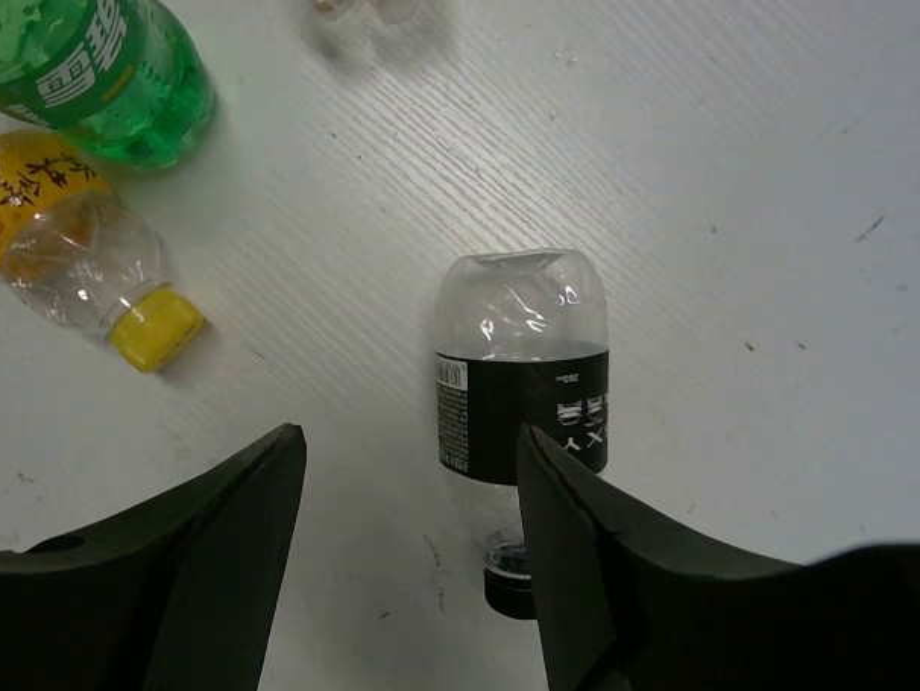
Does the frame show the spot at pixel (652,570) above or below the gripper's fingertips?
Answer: below
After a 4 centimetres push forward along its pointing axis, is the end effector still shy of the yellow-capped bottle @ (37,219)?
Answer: yes
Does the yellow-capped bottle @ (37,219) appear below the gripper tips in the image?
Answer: no
